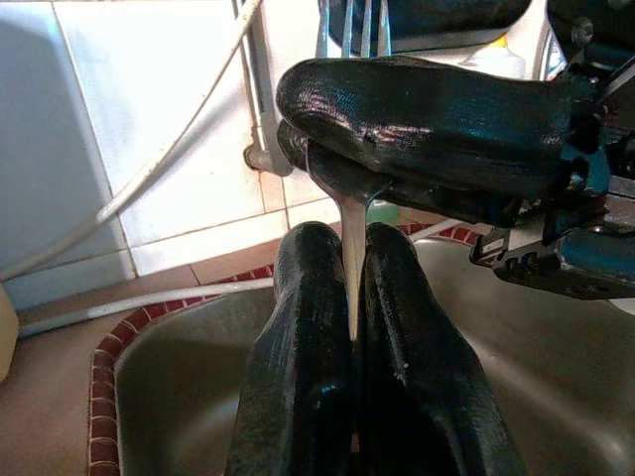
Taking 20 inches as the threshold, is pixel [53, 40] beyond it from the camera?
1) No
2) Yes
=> 1
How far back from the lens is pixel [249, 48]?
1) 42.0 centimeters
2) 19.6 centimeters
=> 1
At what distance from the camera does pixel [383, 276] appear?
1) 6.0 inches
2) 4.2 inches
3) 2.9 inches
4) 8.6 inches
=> 3
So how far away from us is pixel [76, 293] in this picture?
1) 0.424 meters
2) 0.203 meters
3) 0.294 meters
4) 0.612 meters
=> 1
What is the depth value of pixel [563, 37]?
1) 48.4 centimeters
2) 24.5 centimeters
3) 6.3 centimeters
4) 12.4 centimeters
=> 4
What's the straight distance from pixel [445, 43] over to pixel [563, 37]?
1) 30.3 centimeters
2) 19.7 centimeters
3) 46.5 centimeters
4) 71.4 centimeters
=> 3
